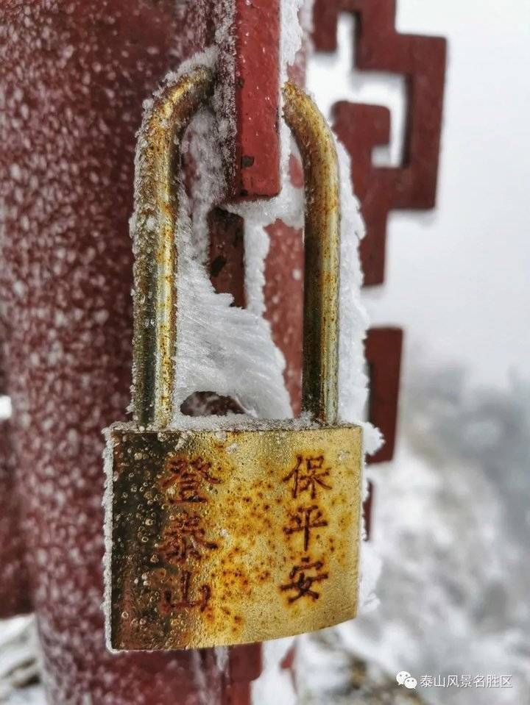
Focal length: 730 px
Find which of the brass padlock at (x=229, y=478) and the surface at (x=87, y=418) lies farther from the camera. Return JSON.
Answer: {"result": "surface at (x=87, y=418)"}
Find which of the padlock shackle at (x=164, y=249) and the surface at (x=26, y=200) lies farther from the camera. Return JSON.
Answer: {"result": "surface at (x=26, y=200)"}
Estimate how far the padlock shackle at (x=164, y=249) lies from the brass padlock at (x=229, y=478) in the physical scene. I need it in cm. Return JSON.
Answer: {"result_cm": 3.7}
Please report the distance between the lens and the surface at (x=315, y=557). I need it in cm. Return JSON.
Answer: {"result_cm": 12.0}
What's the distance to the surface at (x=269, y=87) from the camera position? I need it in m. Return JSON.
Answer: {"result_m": 0.116}
